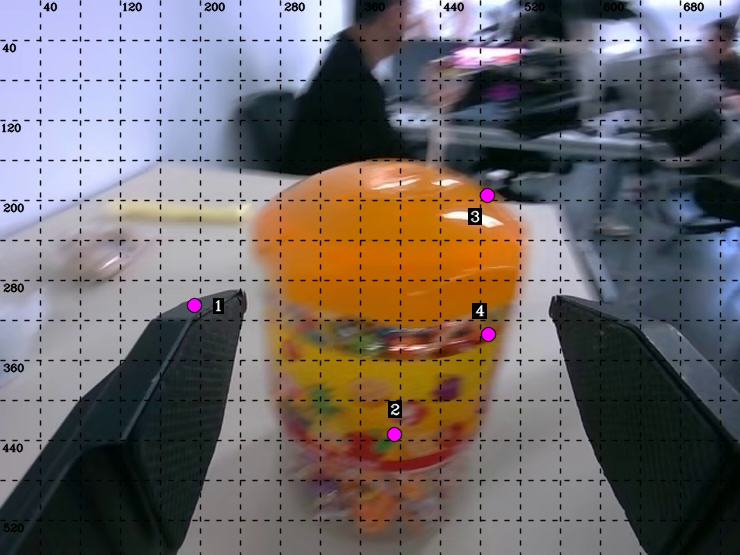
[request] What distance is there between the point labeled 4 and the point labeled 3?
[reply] about 6.1 cm
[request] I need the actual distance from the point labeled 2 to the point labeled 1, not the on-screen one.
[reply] about 12.0 cm
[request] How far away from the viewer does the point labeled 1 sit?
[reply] about 8.6 cm
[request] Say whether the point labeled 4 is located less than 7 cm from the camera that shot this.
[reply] no
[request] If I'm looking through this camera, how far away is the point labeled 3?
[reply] about 19.6 cm
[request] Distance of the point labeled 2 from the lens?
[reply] about 18.2 cm
